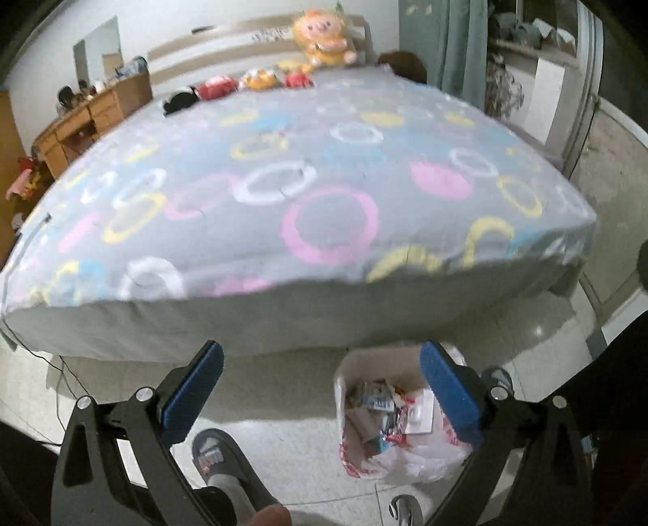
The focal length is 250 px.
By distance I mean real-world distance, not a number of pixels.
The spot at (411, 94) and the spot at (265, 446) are 121 cm apart.
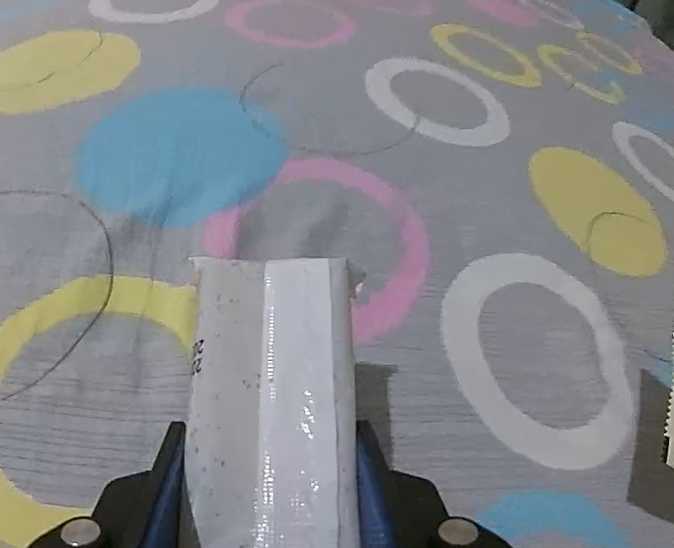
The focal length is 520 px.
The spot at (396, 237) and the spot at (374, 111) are 10 cm apart.
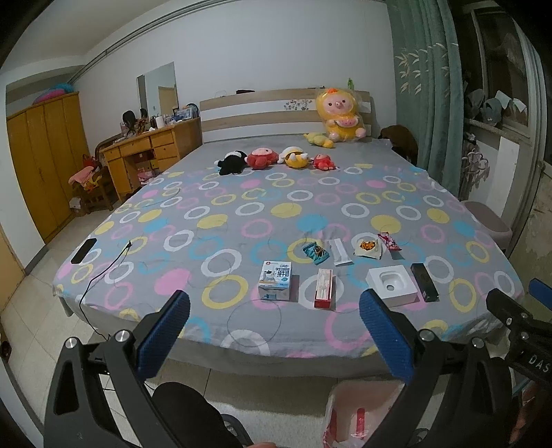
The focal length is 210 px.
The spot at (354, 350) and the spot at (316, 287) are 17 cm apart.
